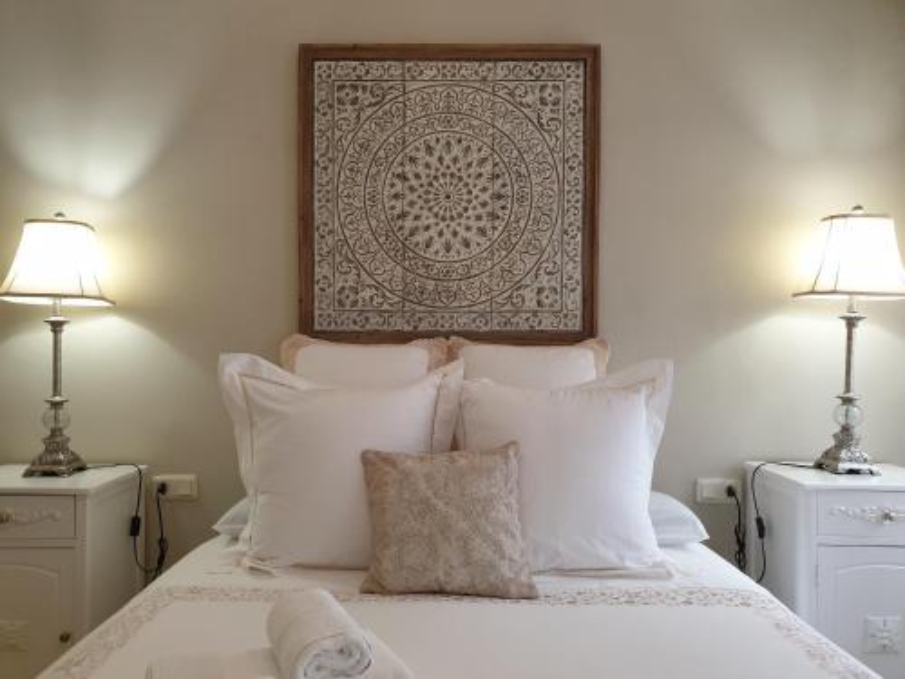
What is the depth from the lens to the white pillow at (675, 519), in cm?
196.9
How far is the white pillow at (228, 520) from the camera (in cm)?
197.0
